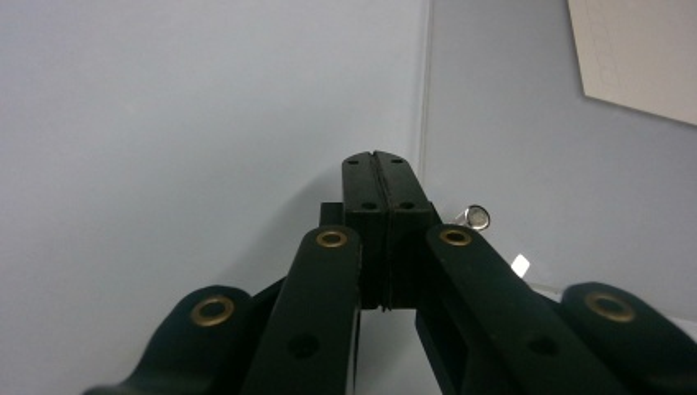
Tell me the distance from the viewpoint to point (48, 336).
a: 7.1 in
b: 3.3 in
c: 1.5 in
b

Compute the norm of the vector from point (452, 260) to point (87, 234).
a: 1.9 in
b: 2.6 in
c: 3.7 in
c

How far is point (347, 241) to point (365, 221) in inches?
0.3 in

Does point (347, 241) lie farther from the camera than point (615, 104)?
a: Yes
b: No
b

